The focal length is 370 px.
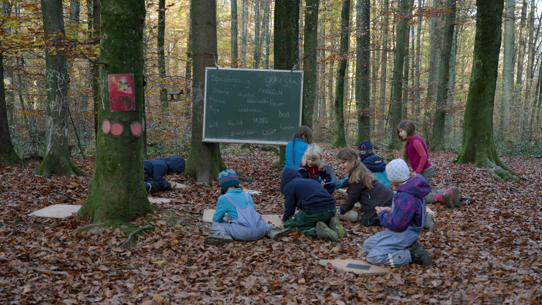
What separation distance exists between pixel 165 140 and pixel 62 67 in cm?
641

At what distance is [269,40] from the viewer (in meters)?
28.3

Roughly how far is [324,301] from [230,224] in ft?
6.35

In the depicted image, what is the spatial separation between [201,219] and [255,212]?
3.80 ft

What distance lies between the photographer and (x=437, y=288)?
11.9 ft

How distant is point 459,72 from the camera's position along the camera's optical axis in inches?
1422

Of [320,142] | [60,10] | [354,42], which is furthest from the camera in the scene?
[354,42]

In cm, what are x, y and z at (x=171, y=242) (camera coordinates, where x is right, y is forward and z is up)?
(-124, 466, -112)

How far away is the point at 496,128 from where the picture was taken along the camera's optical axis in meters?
17.5

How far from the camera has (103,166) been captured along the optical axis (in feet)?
16.1

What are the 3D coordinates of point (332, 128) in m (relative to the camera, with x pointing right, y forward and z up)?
(4.16, 25.28, 1.65)

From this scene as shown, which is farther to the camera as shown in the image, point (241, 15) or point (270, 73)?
point (241, 15)

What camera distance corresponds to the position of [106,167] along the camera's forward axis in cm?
488

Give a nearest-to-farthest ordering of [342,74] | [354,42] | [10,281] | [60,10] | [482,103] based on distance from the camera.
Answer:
1. [10,281]
2. [60,10]
3. [482,103]
4. [342,74]
5. [354,42]

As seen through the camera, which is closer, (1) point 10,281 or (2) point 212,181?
(1) point 10,281

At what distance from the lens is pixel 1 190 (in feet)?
21.5

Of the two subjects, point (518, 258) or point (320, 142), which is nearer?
point (518, 258)

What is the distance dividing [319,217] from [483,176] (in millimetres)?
5980

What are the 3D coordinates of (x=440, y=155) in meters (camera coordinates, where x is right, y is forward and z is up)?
(6.91, 15.21, -0.13)

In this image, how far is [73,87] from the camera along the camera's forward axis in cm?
1309

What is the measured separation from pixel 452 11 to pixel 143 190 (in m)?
13.8

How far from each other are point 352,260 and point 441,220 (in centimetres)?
233

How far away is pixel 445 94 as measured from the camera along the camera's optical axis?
17375mm
